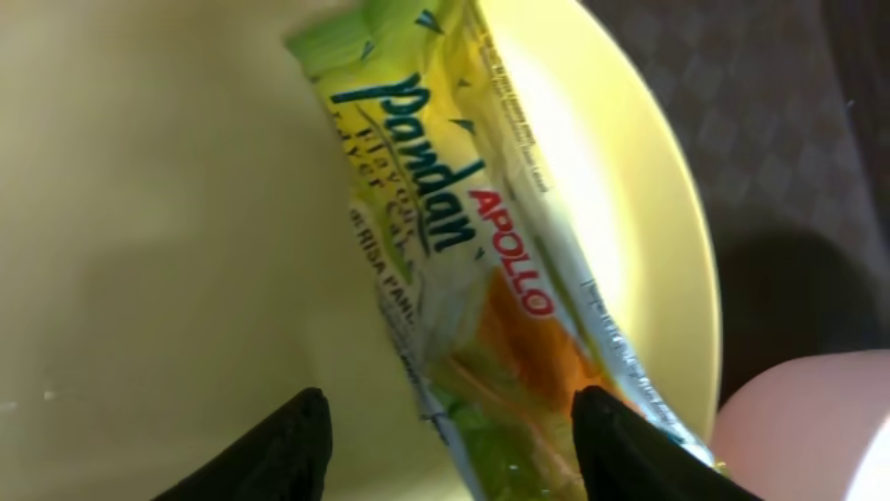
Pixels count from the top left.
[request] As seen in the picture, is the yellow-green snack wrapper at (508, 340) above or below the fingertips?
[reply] above
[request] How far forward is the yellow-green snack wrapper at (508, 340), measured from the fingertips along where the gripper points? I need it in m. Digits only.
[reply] 0.010
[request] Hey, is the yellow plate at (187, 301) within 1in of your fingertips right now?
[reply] no
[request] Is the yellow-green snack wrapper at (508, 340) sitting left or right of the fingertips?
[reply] right
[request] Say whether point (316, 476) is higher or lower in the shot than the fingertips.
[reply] lower
